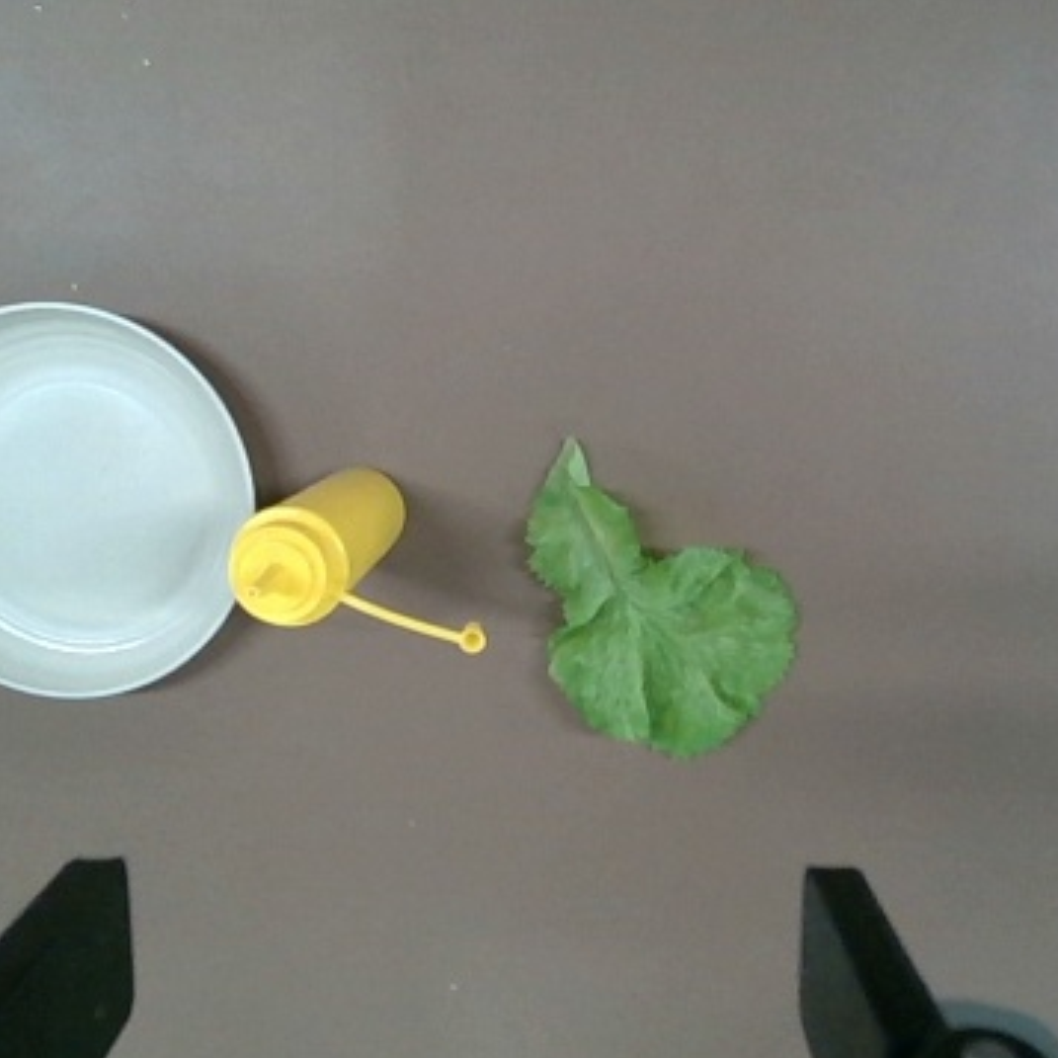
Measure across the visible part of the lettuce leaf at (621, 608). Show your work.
Physical size ≈ 14.2 cm
Endpoints: (531, 549), (763, 702)
Size in the image = √((763 - 531)² + (702 - 549)²) = 278 px
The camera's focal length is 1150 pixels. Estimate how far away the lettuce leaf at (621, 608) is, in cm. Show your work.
Distance from the camera = focal length × physical size / size in the image = 1150 × 14.2 / 278 = 58.7 cm
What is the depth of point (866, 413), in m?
0.566
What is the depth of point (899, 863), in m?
0.599
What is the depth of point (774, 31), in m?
0.542
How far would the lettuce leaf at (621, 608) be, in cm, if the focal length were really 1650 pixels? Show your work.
Distance from the camera = focal length × physical size / size in the image = 1650 × 14.2 / 278 = 84.3 cm
